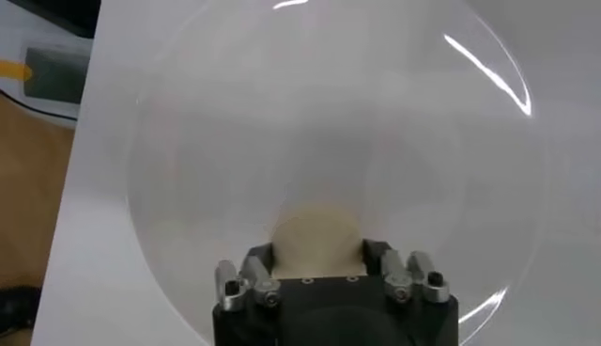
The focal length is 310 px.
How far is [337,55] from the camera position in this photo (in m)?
0.250

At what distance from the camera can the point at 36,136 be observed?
1.025 meters

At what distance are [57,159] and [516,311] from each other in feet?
4.150

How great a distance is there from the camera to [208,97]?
243 millimetres

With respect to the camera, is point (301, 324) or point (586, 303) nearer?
point (301, 324)

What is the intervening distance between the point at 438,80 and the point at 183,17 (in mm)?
217

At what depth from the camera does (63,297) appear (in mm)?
233

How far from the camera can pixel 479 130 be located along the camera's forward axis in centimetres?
25.1

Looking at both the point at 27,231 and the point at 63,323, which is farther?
the point at 27,231

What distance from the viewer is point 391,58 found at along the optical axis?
9.90 inches

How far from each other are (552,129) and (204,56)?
290 mm

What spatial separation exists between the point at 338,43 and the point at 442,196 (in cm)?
14.8

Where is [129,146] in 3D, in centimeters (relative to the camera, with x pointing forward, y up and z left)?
(24.8, 2.4, 14.0)

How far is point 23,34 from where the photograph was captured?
773mm

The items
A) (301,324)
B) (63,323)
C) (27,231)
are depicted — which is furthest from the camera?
(27,231)

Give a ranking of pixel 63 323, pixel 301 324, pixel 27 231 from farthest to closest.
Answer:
pixel 27 231
pixel 63 323
pixel 301 324

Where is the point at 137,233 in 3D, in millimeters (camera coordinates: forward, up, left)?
(237, -44, 128)

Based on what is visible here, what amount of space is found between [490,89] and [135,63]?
29.2 cm

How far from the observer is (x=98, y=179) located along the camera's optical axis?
24.4 cm

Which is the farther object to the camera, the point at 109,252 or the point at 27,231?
the point at 27,231

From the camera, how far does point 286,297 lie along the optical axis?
0.149m

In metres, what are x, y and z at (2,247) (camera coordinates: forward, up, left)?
(1.008, -0.231, 0.981)

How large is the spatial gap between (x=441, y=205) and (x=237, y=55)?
20.1 cm
